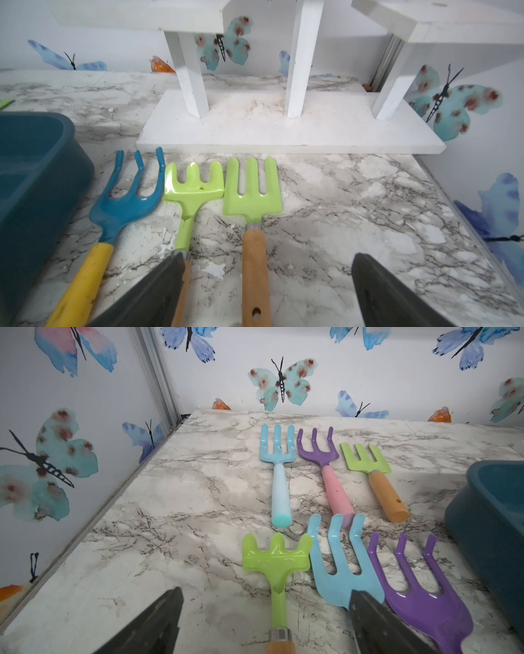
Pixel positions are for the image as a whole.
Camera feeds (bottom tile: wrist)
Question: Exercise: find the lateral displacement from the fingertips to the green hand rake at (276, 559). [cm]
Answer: Right 1.2 cm

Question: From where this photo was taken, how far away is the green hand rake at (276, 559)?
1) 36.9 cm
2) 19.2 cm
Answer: 2)

